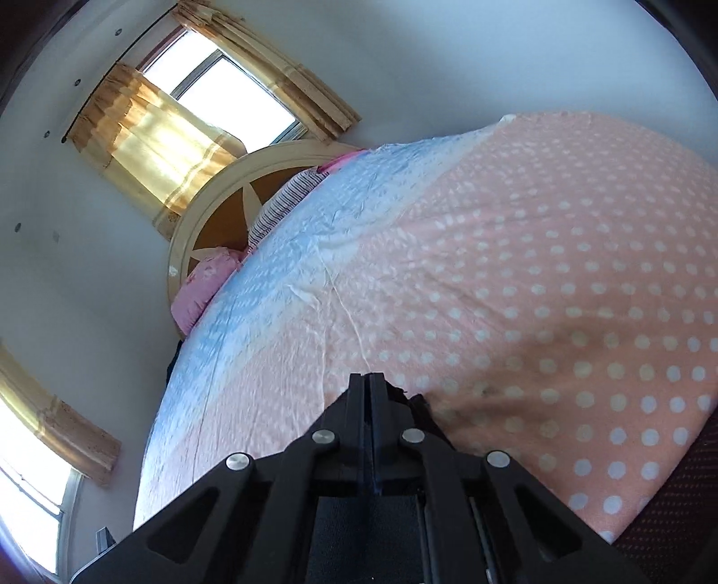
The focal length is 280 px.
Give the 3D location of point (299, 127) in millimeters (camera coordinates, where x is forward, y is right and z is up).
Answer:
(1603, -438, 1282)

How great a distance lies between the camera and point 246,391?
0.417 m

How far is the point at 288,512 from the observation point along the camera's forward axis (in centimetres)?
4.8

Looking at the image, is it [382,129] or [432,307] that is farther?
[382,129]

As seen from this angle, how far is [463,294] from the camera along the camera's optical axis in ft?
0.686

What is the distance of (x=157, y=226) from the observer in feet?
5.096

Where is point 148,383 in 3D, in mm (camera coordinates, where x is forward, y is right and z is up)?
(1806, -1859, -648)

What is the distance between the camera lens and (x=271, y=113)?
155.3 cm

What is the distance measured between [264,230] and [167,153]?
41.30 inches

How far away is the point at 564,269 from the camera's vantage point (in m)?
0.153

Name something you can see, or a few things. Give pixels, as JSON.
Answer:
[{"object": "sunlit window", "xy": [234, 99]}]

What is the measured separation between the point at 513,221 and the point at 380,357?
0.566 ft

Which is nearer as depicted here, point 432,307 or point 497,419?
point 497,419

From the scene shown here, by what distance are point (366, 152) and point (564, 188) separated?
1245mm

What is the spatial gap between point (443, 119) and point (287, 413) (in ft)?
6.528

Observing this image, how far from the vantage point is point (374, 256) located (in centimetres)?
38.2

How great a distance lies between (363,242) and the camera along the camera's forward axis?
17.60 inches

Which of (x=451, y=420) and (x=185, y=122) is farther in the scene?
(x=185, y=122)
